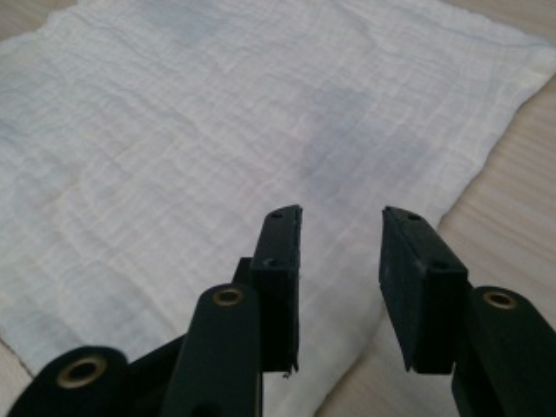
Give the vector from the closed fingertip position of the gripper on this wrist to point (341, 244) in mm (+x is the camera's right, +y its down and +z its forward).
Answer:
(10, 8, 42)

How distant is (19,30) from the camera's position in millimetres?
271

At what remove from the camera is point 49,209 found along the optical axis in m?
0.182

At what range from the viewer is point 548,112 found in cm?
17.8

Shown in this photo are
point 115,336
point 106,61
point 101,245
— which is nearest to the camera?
point 115,336

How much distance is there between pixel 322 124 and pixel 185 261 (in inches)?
3.69

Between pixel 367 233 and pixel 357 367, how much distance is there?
0.172 feet

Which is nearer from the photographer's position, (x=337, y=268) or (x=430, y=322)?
(x=430, y=322)

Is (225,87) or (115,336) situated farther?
(225,87)

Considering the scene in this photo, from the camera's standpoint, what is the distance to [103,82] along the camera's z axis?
228 millimetres

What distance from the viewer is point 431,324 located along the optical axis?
0.070m

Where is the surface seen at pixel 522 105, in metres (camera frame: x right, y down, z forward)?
(0.124, -0.052, 0.182)

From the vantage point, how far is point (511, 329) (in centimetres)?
5.8

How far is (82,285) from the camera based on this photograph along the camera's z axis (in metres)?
0.158

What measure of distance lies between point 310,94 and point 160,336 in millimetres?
138

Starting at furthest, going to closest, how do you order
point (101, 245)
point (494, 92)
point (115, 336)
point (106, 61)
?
point (106, 61)
point (494, 92)
point (101, 245)
point (115, 336)

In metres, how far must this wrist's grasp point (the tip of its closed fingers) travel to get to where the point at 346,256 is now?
0.043

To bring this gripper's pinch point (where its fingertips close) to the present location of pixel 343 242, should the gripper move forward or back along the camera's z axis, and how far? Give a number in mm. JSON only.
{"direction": "forward", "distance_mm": 43}

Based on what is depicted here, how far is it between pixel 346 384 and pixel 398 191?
0.082 m

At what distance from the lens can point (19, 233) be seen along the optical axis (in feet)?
0.580

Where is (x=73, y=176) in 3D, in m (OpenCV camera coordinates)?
(-0.099, -0.016, 0.191)

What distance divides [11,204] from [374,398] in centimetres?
18.3

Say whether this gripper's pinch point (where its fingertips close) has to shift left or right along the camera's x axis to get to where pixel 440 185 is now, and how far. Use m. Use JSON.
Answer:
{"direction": "right", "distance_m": 0.056}

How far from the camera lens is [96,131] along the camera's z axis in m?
0.206

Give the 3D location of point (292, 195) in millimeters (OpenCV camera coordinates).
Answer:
(7, -6, 169)

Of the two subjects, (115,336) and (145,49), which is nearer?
(115,336)
